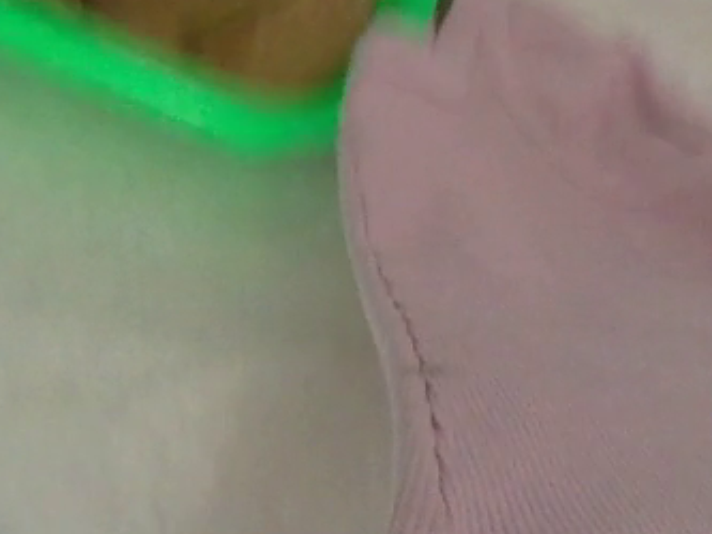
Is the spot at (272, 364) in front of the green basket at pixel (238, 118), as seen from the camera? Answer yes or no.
no
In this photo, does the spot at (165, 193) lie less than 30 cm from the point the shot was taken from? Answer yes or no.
no
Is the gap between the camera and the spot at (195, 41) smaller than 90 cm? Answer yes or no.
yes
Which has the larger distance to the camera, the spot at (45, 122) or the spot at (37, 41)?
The spot at (45, 122) is deeper.
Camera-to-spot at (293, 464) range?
About 40.8 cm.
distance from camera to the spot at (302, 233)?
It's about 45.1 cm away.
